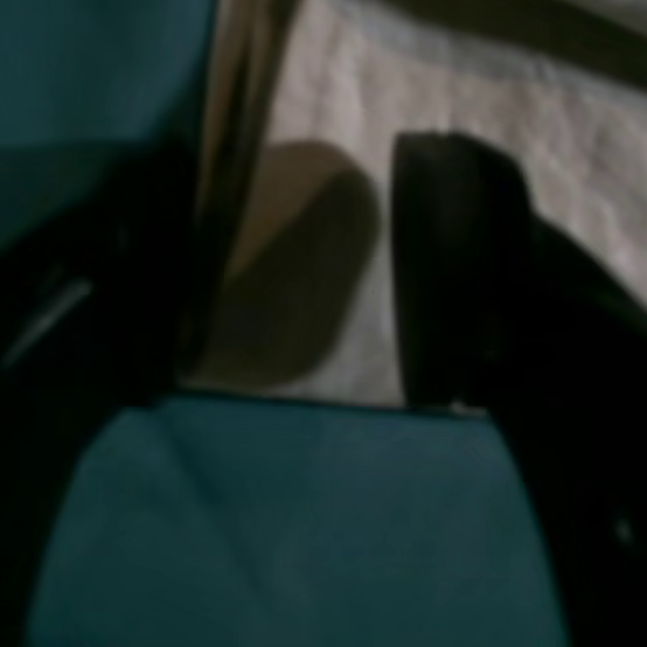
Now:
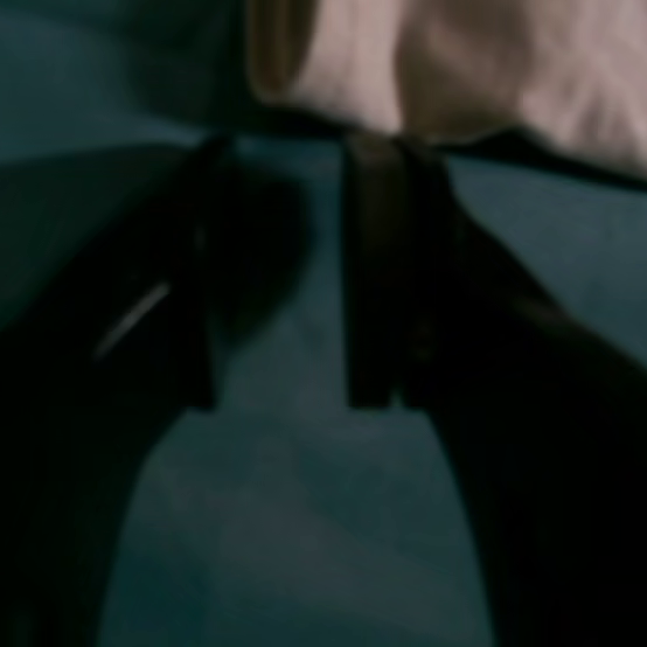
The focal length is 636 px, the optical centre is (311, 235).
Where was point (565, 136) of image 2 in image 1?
hidden
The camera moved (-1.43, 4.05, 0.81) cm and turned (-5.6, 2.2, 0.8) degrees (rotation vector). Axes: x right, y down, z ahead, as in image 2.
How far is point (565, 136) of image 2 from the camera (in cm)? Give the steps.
Match in image 1: hidden, so can't triangulate
Depth by eye ≈ 12.8 cm
